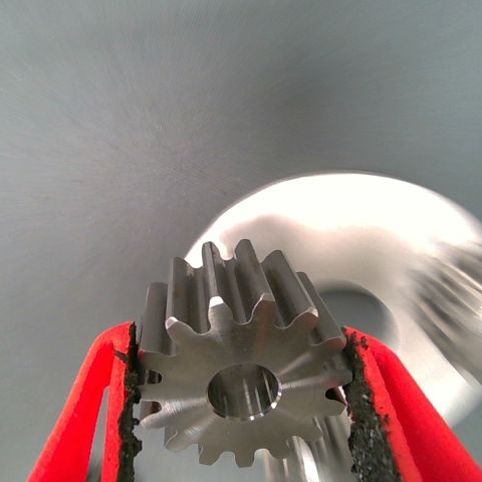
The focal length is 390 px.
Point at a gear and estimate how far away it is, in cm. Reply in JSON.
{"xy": [242, 340], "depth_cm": 7.9}
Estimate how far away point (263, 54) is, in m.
0.143
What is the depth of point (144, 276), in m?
0.175
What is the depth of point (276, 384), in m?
0.085
